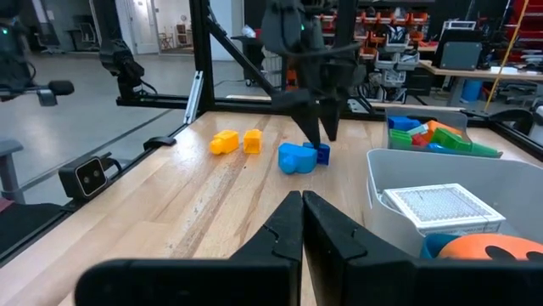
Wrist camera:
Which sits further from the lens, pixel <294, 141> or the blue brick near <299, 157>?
pixel <294, 141>

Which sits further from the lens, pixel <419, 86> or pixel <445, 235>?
pixel <419, 86>

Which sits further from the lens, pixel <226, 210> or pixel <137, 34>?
pixel <137, 34>

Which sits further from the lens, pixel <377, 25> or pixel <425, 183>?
pixel <377, 25>

